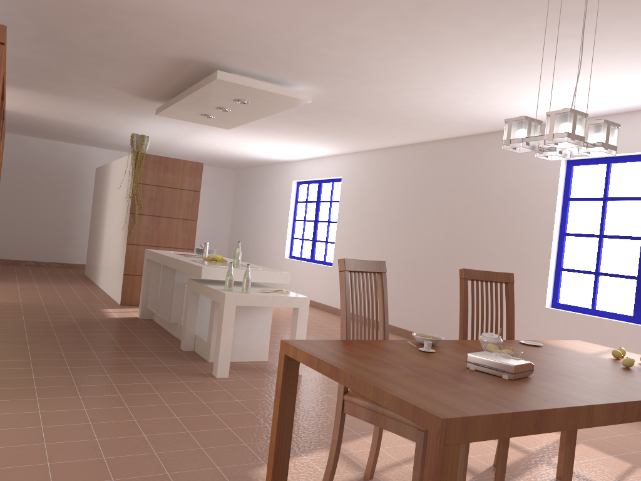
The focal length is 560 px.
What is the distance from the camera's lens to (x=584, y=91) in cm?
433

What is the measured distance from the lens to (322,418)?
3.53 meters

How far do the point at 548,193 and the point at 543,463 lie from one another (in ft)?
9.83

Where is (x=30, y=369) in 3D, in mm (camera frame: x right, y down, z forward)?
(-2052, 910, 3927)

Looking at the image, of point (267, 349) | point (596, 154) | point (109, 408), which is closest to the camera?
point (596, 154)

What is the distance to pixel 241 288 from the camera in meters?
4.40

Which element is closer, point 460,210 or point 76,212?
point 460,210

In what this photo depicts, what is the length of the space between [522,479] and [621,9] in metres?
2.51

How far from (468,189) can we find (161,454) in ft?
15.3

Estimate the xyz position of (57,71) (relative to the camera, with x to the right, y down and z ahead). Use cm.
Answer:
(-260, -167, 548)

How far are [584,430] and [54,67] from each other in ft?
18.1

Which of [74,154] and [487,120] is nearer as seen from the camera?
[487,120]

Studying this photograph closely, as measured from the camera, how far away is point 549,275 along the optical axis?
5323 mm

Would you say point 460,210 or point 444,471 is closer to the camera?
point 444,471

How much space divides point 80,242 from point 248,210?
11.4 feet

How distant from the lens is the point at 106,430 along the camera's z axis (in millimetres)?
2955

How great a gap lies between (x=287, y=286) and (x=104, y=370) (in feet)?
19.8

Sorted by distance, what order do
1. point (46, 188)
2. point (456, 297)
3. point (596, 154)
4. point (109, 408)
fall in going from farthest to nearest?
point (46, 188)
point (456, 297)
point (109, 408)
point (596, 154)

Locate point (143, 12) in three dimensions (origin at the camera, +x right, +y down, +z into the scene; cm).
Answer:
(-117, -151, 366)

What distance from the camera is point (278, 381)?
82.6 inches

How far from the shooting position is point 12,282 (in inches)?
327

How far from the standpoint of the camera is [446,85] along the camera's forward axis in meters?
4.56

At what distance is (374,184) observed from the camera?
26.2 feet
